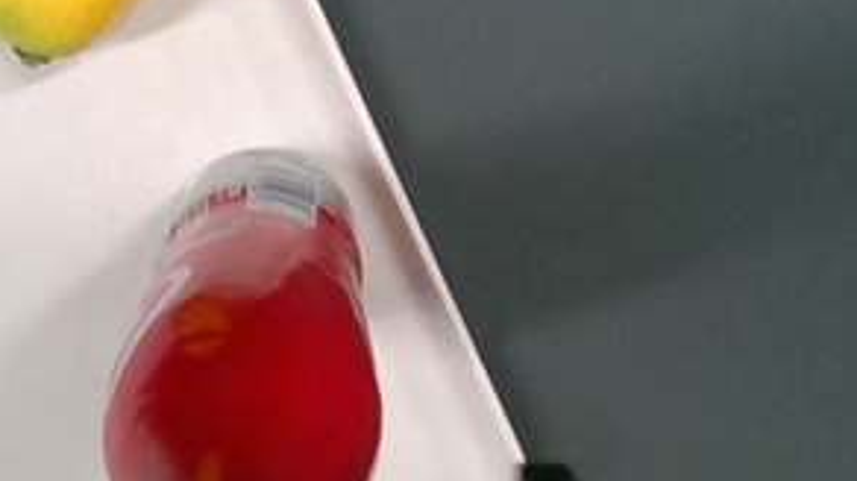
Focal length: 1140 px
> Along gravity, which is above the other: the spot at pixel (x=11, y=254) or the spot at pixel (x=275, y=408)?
spot at pixel (x=275, y=408)
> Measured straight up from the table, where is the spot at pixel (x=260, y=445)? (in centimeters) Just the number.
15.0
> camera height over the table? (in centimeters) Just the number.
30.1
